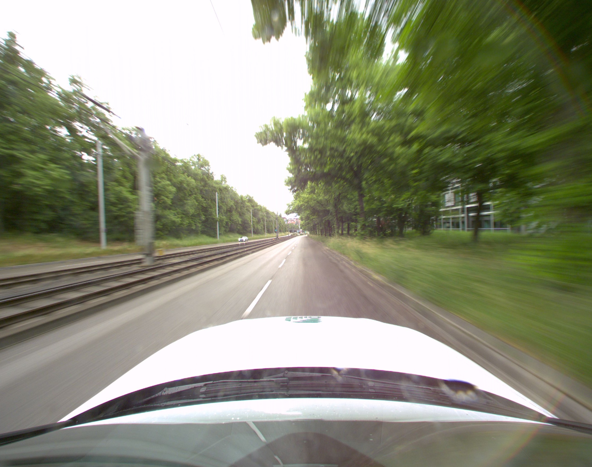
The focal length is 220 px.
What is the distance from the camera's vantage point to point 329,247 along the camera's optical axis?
2037 cm

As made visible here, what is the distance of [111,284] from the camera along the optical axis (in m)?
7.22

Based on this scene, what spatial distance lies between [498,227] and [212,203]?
51.3 m

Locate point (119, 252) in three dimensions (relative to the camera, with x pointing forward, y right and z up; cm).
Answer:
(2206, -1796, -201)

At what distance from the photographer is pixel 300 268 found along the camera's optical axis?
954 cm

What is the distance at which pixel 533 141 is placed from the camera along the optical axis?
314 cm

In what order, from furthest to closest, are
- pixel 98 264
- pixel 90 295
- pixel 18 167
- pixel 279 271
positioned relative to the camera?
pixel 18 167 → pixel 98 264 → pixel 279 271 → pixel 90 295

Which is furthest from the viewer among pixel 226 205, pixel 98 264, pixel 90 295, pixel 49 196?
pixel 226 205

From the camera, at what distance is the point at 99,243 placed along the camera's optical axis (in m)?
23.4

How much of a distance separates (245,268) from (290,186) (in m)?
7.62

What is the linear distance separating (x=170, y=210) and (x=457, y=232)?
4099 cm

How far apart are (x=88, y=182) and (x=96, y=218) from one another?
357cm

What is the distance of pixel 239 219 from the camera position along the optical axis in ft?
218

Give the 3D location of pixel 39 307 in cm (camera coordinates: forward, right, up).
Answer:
(508, -598, -172)

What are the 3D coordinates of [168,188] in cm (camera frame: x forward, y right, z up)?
(3086, -1827, 595)

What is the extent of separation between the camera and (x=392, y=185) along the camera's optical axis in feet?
40.9

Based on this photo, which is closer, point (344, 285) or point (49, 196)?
point (344, 285)

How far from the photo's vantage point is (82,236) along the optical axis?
21.7m

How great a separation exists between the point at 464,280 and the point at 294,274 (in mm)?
5438

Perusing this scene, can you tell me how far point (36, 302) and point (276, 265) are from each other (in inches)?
288

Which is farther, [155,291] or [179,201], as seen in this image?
[179,201]

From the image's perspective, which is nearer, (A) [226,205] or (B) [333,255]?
(B) [333,255]

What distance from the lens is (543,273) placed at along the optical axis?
9.89ft
